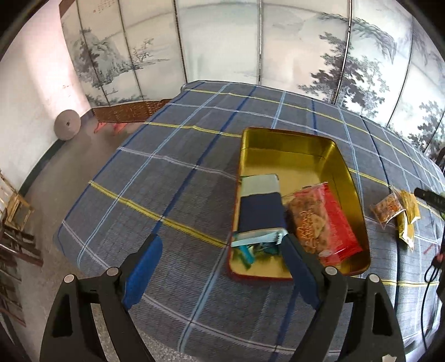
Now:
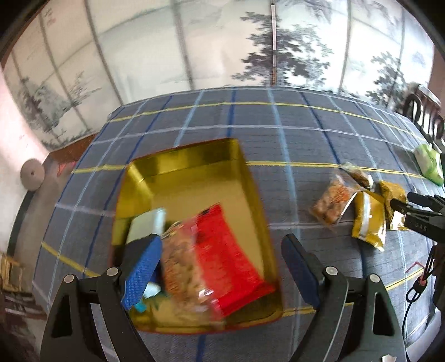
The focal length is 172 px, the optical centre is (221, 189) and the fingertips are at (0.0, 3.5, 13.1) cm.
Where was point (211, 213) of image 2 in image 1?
[324, 188]
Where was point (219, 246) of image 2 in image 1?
[332, 213]
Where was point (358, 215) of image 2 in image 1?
[400, 224]
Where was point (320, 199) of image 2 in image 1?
[379, 202]
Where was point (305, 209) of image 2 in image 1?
[368, 207]
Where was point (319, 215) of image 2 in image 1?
[377, 213]
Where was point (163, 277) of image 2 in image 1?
[297, 226]
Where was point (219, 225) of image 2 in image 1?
[330, 198]
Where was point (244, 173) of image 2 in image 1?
[337, 169]
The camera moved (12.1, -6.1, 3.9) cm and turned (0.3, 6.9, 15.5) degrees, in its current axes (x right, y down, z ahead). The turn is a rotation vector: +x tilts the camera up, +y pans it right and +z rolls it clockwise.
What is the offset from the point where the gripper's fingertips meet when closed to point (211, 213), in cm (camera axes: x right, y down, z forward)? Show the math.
Same point in image 1: (324, 188)
Lens distortion: too large to triangulate
Estimated depth ~ 18.3 cm
Right of the camera = (x - centre x) * depth / focal length = (211 - 221) * 18.3 / 172 = -1.1 cm
Down from the camera = (y - centre y) * depth / focal length = (213 - 189) * 18.3 / 172 = 2.6 cm
From the fingertips = (right, down, depth) - fingertips = (-1.1, 2.6, 18.3) - (0.0, 3.5, 13.1) = (-1.1, -0.9, 5.2) cm
Between the fingers? no
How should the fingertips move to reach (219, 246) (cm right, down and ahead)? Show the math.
Same point in image 1: (332, 213)
Lens distortion: too large to triangulate
Estimated depth ~ 15.7 cm
Right of the camera ~ -0.2 cm
Down from the camera ~ 5.4 cm
From the fingertips = (right, down, depth) - fingertips = (-0.2, 5.4, 15.7) - (0.0, 3.5, 13.1) = (-0.2, 1.9, 2.6) cm
Between the fingers? no
